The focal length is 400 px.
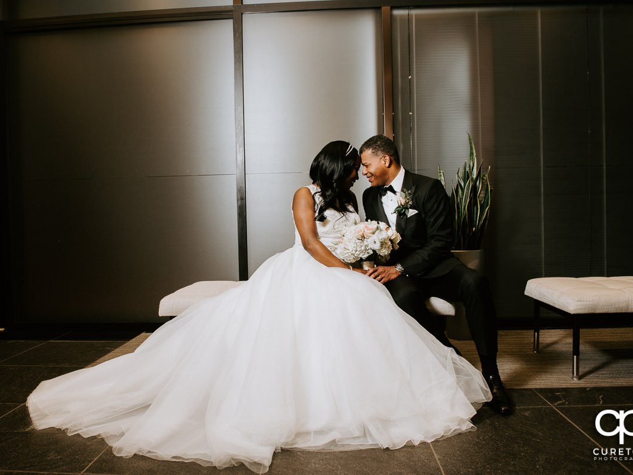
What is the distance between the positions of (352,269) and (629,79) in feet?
10.6

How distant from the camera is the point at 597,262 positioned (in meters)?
3.52

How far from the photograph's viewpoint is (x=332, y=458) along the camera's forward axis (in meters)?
1.56

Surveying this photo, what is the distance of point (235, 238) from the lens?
357cm

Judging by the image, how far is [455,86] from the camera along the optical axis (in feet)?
11.3

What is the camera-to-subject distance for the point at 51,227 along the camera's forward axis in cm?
365

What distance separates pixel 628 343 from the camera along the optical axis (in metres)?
3.02

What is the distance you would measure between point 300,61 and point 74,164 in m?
2.27

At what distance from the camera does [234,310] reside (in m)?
1.92

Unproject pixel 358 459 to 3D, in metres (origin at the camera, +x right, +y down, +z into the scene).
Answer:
(0.16, 0.85, 1.54)

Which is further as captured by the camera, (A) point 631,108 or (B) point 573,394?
(A) point 631,108

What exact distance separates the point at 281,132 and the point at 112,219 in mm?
1747

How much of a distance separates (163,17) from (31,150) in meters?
1.74

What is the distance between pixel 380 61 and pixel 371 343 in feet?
8.65

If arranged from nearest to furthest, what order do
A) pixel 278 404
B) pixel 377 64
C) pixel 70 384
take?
pixel 278 404, pixel 70 384, pixel 377 64

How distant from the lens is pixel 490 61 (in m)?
3.45

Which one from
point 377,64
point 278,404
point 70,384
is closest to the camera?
point 278,404

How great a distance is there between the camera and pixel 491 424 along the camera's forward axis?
183cm

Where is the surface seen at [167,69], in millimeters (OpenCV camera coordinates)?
(-1334, -1499, 3528)

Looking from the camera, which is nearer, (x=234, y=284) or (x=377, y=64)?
(x=234, y=284)

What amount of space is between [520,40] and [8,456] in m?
4.36

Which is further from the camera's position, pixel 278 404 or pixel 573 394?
pixel 573 394

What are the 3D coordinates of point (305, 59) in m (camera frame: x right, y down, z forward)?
(-0.10, -1.54, 3.45)
